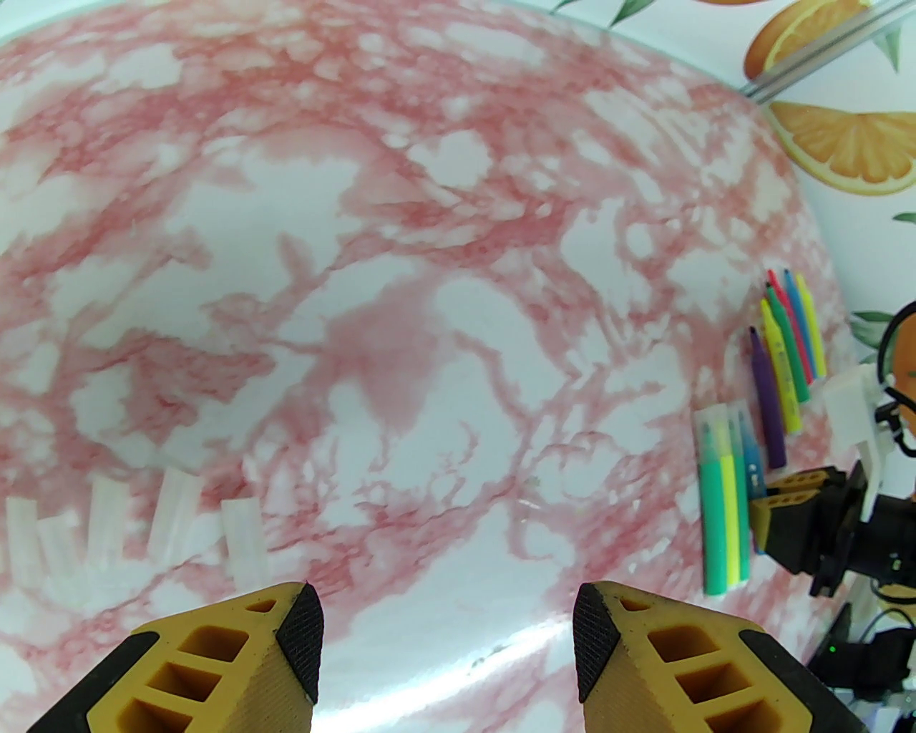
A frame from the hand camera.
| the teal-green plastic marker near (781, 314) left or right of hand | right |
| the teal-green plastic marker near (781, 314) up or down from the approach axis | down |
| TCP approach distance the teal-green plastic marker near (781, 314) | 263 mm |
